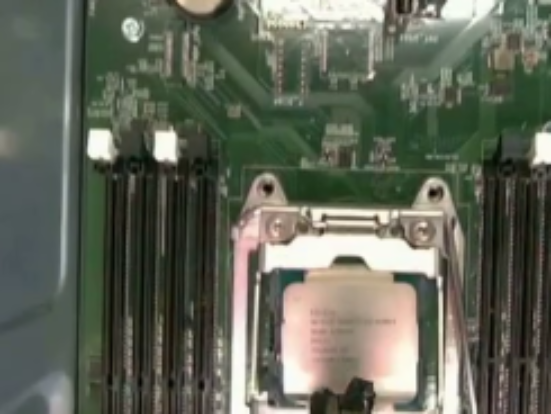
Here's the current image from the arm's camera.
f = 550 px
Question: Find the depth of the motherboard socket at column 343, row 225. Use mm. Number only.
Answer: 176

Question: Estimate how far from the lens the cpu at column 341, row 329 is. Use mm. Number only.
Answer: 175

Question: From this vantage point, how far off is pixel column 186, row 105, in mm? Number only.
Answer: 185

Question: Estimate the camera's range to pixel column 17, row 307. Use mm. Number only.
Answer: 157

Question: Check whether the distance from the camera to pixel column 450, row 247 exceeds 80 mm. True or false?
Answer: true

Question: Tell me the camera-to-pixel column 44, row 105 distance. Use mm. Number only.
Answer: 168

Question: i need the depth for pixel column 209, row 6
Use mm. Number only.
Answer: 177

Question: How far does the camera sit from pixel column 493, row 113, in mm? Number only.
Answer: 176

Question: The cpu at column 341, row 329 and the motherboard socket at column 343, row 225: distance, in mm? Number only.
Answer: 33

